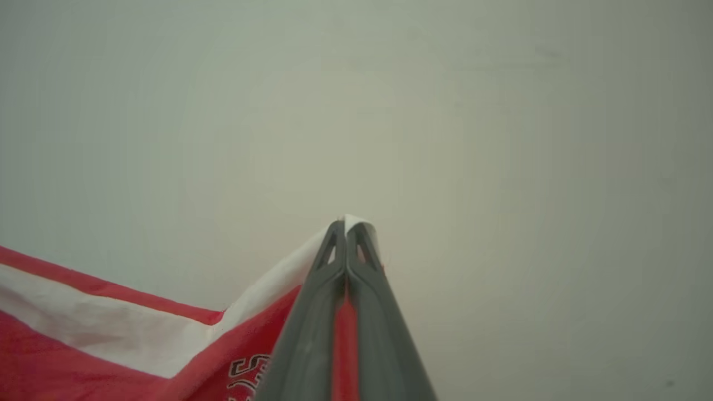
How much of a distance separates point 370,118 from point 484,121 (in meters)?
0.121

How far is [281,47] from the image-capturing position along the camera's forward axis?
0.318 m

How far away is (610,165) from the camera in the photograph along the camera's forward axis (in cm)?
26.2

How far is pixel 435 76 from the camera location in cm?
29.2

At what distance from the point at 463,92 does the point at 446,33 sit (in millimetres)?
67

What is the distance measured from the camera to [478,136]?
0.289 meters

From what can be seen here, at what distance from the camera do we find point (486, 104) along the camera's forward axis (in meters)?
0.285

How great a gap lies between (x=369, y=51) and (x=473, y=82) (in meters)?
0.118

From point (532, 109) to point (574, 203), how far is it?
0.105 m

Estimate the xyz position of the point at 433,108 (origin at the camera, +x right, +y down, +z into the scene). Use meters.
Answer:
(0.083, -0.120, 0.294)

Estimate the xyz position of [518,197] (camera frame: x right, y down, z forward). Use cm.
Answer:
(16.9, -2.3, 28.2)

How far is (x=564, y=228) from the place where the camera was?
10.76 inches

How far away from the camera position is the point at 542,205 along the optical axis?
10.90 inches

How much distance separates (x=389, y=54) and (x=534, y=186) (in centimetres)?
20.9

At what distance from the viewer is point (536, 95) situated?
0.276 meters

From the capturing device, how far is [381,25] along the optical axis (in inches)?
11.87

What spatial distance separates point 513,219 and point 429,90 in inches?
6.43

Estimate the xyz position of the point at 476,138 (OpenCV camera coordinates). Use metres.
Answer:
(0.128, -0.086, 0.289)
